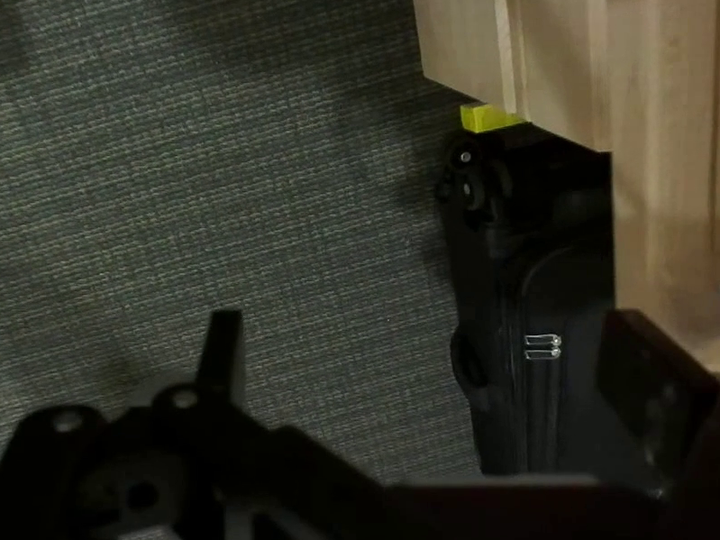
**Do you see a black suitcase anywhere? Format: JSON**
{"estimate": true}

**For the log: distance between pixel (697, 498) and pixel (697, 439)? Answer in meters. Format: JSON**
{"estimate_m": 0.017}

